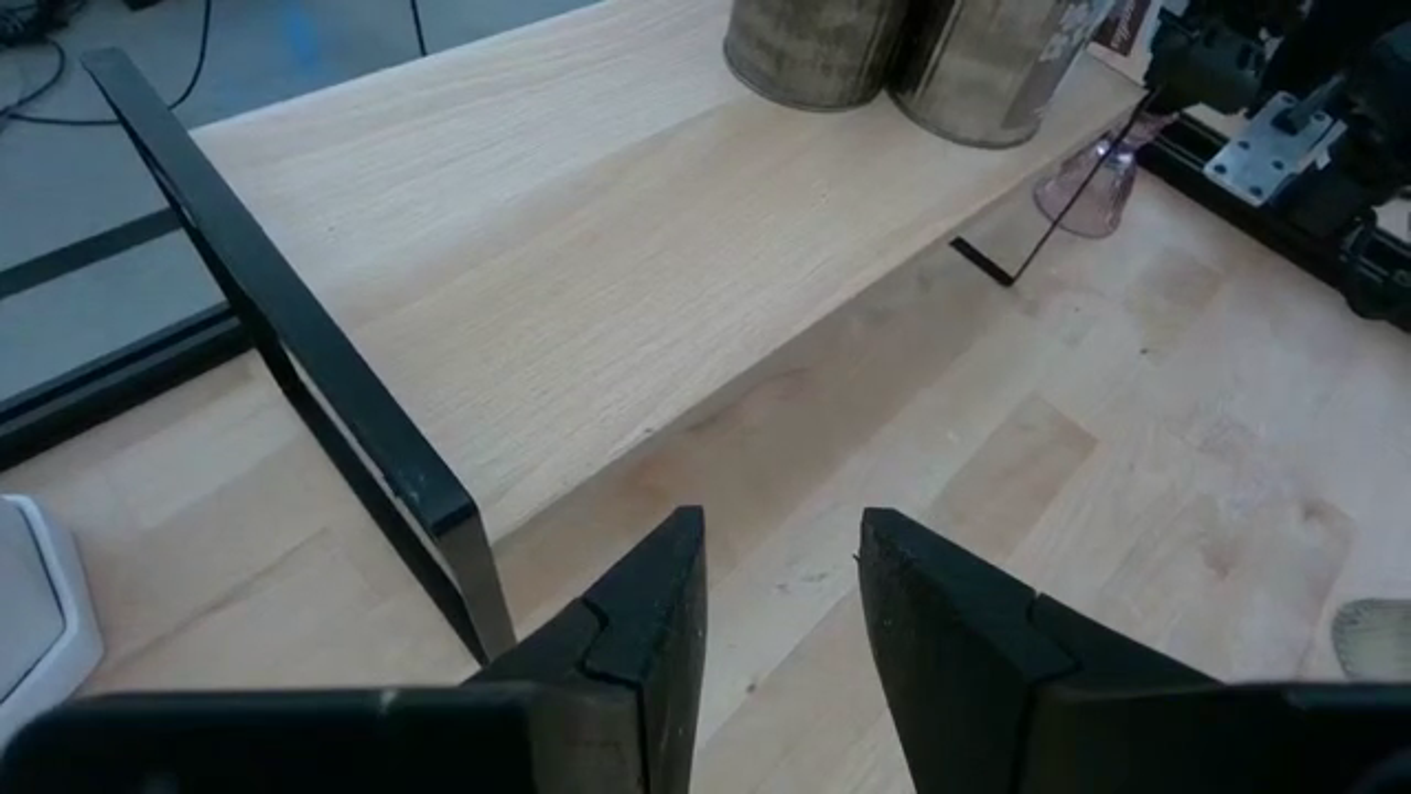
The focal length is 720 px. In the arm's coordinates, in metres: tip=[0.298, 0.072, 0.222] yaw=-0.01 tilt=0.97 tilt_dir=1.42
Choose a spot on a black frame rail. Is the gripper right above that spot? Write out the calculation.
Black frame rail: at (424, 510)
Spot straight below the gripper: (626, 759)
Offset right in the image ≈ -0.064 m
Offset up in the image ≈ 0.023 m
Image right, in the arm's axes = (cos(yaw), sin(yaw)) = (cos(-0.01), sin(-0.01)) = (1.000, -0.010)
Image up, in the arm's axes = (-sin(yaw), cos(yaw)) = (0.010, 1.000)
Move = offset right * image right + offset up * image up = -0.064 * (1.000, -0.010) + 0.023 * (0.010, 1.000) = (-0.064, 0.024) m
Goal = tip + move = (0.298, 0.072) + (-0.064, 0.024) = (0.234, 0.096) m
Distance to move = sqrt((-0.064)^2 + 0.024^2) = 0.068 m
Lined up (within 0.02 m)? 0.068 >= 0.02, so no
